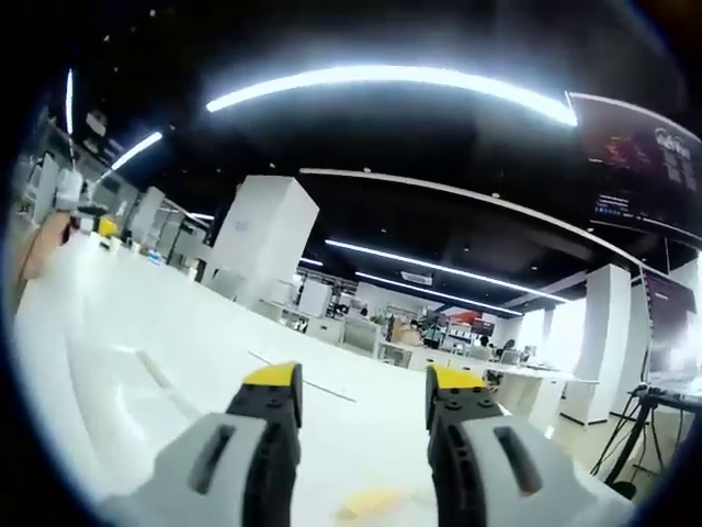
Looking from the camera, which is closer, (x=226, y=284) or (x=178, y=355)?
(x=178, y=355)

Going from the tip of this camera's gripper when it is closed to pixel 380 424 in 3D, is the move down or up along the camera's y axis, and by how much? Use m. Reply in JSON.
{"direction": "down", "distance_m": 0.222}

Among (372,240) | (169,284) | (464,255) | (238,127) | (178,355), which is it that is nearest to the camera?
(178,355)

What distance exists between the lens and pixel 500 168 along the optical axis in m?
2.180

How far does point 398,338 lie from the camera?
2.591m

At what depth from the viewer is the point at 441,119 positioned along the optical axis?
1.892m

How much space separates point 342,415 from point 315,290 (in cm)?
248.3

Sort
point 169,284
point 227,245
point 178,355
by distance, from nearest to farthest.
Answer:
point 178,355 → point 169,284 → point 227,245

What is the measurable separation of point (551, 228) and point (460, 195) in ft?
5.122

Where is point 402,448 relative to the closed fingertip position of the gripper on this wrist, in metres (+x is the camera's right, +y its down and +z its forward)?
(0.044, 0.213, 0.131)

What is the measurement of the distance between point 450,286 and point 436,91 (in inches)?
166.78

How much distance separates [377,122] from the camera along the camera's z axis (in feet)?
7.180

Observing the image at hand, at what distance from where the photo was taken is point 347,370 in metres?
0.677

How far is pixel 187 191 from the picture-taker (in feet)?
15.107

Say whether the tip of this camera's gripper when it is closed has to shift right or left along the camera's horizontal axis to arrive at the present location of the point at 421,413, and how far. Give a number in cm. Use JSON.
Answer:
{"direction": "right", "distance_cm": 11.7}

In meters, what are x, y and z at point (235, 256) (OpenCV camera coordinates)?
(-1.899, -0.147, 3.012)

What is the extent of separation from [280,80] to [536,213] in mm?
3255

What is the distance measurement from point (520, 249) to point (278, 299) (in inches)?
157.34

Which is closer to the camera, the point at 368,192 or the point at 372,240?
the point at 368,192

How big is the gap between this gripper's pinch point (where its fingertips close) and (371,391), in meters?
0.473

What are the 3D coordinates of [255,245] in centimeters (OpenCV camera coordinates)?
(-154.6, -29.6, 299.3)

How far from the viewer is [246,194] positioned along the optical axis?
338.2 centimetres

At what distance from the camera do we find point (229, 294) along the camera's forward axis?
1.655 metres

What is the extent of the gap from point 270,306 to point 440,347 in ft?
12.284

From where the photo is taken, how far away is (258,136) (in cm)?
273.2

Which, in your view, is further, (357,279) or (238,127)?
(357,279)

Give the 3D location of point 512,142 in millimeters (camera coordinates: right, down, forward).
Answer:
(1536, -1286, 1767)
